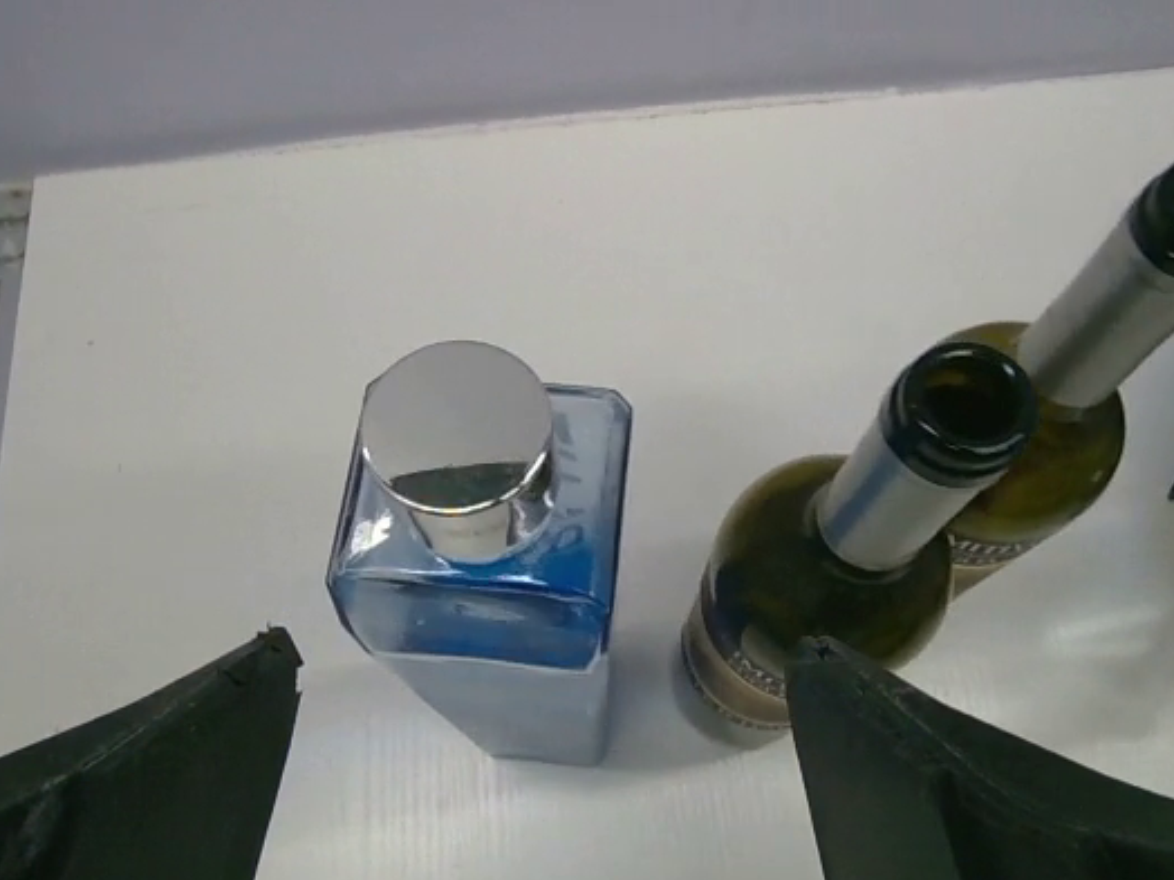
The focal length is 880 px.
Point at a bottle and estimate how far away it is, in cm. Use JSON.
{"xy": [480, 518], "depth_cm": 15.3}
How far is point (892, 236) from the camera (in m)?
0.531
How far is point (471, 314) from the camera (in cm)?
51.7
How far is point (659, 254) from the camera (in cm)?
53.0
